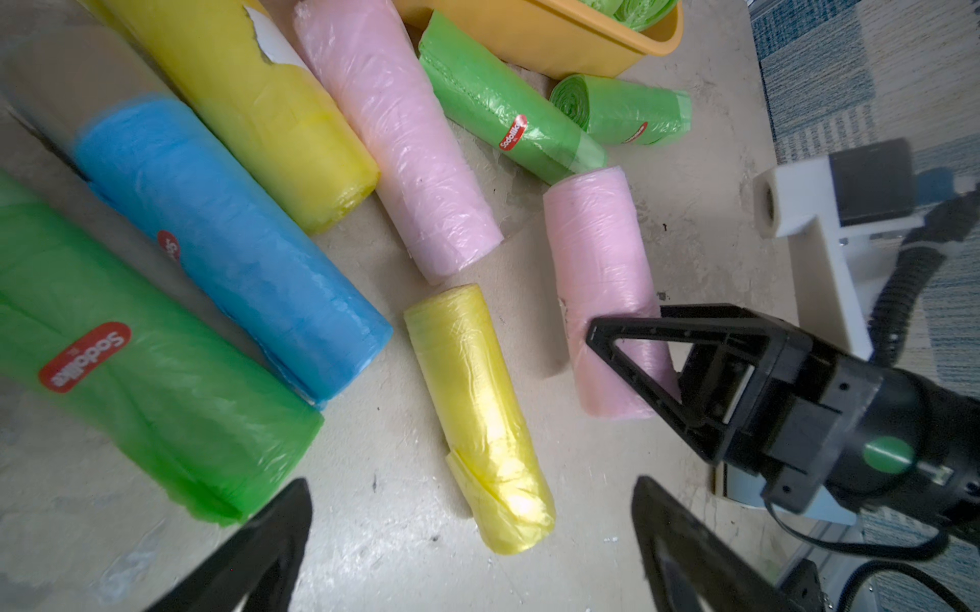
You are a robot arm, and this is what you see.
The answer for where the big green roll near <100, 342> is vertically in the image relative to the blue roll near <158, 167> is down.
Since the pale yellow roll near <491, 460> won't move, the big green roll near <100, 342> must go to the right in the image to meet it.
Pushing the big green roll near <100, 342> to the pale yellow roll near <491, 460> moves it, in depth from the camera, farther
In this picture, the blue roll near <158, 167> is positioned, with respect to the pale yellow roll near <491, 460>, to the left.
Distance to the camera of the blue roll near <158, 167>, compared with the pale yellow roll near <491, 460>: closer.
